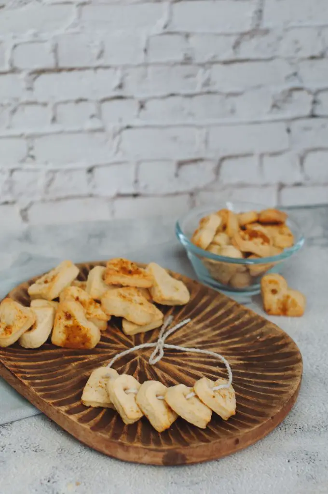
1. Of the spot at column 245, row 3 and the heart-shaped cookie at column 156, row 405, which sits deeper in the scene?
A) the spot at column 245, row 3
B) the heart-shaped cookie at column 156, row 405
A
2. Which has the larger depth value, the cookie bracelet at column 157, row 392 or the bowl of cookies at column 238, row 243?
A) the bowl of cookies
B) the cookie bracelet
A
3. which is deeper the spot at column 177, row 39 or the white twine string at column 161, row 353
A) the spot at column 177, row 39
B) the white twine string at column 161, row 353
A
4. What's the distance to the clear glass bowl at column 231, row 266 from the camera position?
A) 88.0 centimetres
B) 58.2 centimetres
A
